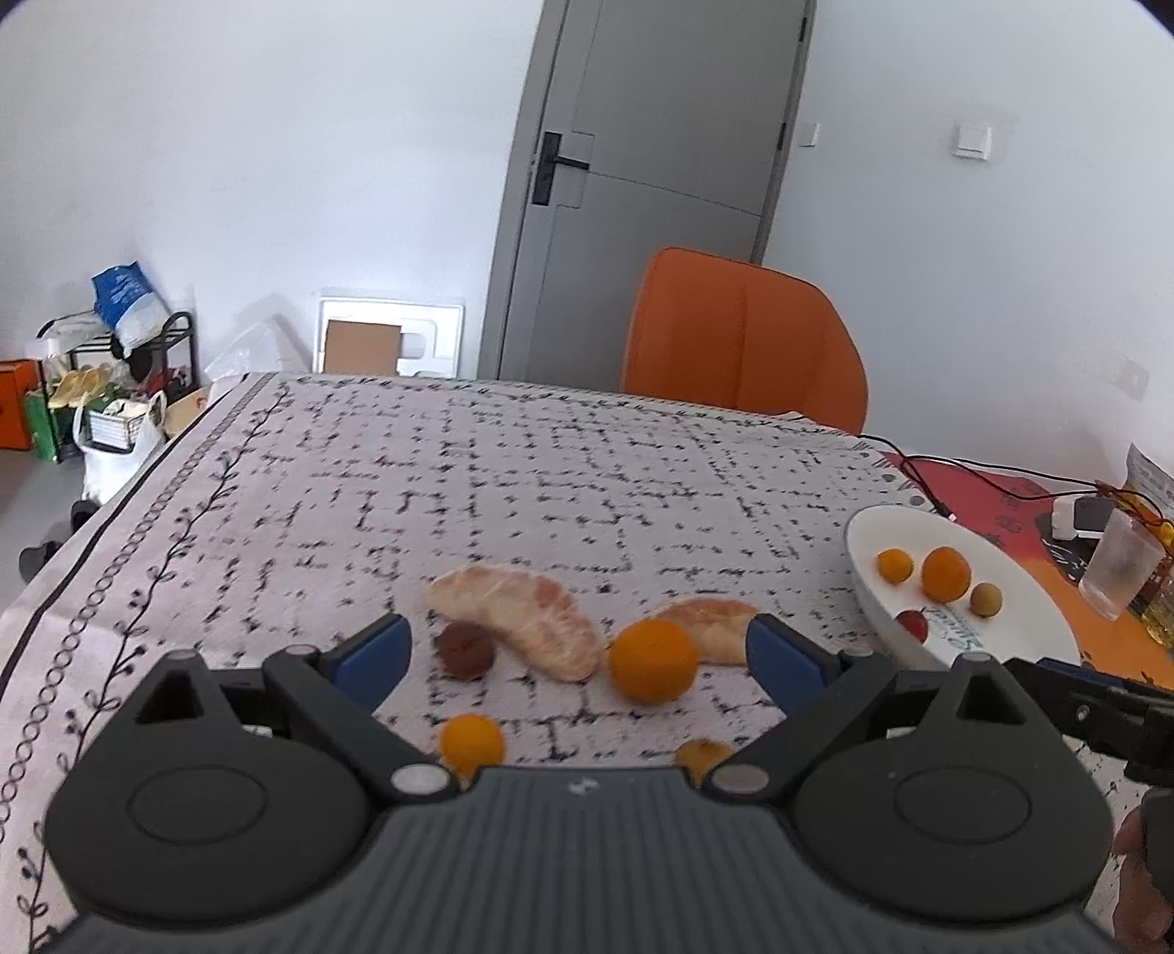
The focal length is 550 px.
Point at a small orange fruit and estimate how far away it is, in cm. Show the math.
Position in the image: (654, 657)
Edges: (622, 693), (684, 631)
Size in the image = √((684 - 622)² + (693 - 631)²) = 88 px
Actual size ≈ 3.8 cm
Distance from the camera = focal length × actual size / size in the image = 550 × 3.8 / 88 = 23.8 cm
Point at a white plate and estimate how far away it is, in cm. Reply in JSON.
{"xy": [1033, 630], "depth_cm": 28.7}
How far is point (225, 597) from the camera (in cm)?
22.1
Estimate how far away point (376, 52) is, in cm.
113.4
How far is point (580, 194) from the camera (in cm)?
148.7
